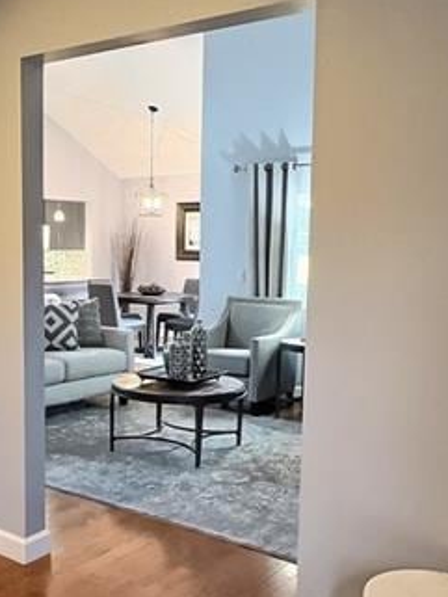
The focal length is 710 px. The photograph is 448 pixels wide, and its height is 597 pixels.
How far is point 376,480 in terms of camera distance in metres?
2.14

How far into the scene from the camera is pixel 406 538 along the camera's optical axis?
210cm

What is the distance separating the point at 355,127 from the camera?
2.13 metres

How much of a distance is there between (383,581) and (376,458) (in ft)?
1.20

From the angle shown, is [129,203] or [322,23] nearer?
[322,23]

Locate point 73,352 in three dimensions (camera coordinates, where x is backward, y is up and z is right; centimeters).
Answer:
(-582, -46, -128)

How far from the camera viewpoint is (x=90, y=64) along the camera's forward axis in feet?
26.4

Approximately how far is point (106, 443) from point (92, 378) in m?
1.00

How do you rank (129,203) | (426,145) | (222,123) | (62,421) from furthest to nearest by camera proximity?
1. (129,203)
2. (222,123)
3. (62,421)
4. (426,145)

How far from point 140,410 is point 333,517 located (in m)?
3.80

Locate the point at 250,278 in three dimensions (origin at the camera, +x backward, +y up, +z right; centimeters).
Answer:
(-755, 20, 24)

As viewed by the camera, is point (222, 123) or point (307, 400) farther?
point (222, 123)

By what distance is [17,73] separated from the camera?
283 centimetres

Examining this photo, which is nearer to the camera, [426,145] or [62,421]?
[426,145]

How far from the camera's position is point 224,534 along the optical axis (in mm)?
3386

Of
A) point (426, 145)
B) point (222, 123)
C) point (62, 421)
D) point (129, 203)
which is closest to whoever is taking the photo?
point (426, 145)

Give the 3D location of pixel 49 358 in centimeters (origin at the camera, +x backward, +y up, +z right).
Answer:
(-543, -47, -139)

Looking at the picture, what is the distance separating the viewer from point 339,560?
221 cm

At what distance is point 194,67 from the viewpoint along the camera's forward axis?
8144 millimetres

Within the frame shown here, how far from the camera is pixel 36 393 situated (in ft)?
9.82

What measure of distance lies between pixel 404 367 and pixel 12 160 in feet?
5.85

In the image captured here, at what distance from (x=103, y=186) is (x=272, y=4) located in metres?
8.20

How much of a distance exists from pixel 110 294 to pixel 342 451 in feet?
17.0
